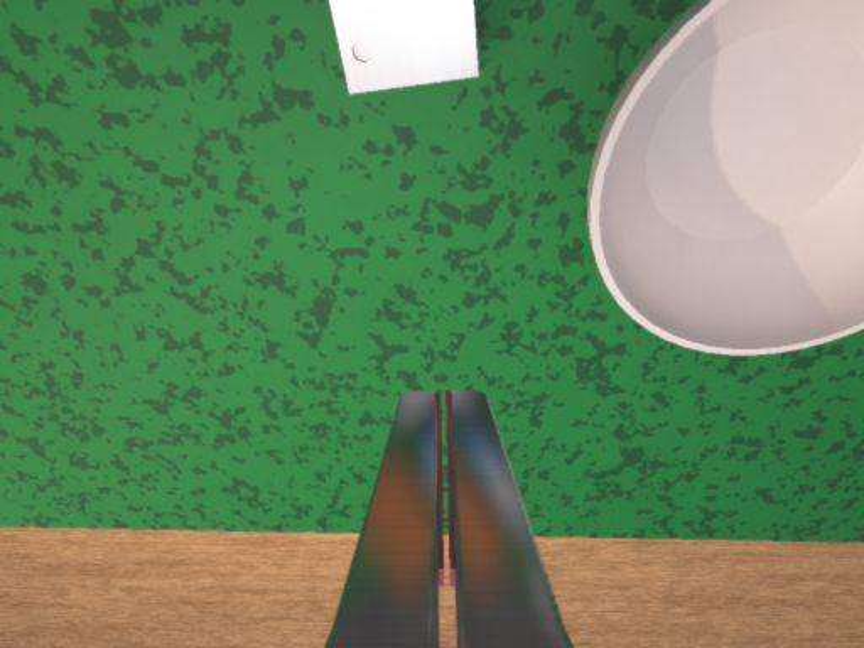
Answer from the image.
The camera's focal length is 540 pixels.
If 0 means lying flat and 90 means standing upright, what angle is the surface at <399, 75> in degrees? 0°
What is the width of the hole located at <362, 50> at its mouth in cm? 0.9 cm
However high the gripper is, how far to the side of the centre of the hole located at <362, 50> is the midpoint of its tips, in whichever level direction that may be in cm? 4.5 cm
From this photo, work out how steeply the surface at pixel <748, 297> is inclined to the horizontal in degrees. 53°
